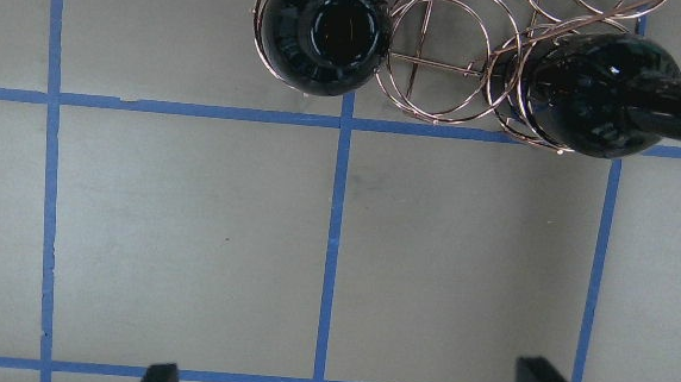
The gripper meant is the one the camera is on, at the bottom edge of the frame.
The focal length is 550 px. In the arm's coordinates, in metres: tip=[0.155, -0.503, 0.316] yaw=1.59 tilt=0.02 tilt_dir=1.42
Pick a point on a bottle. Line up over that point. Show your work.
Bottle: at (325, 32)
Spot straight below the gripper: (311, 202)
Offset right in the picture ≈ -0.002 m
Offset up in the picture ≈ 0.104 m
Picture right, in the arm's axes = (cos(yaw), sin(yaw)) = (cos(1.59), sin(1.59)) = (-0.019, 1.000)
Picture up, in the arm's axes = (-sin(yaw), cos(yaw)) = (-1.000, -0.019)
Move = offset right × picture right + offset up × picture up = -0.002 × (-0.019, 1.000) + 0.104 × (-1.000, -0.019) = (-0.104, -0.004) m
New position = tip + move = (0.155, -0.503) + (-0.104, -0.004) = (0.051, -0.507) m
Length of the move = √((-0.104)² + (-0.004)²) = 0.104 m
Lined up already (within 0.02 m)? 0.104 ≥ 0.02, so no
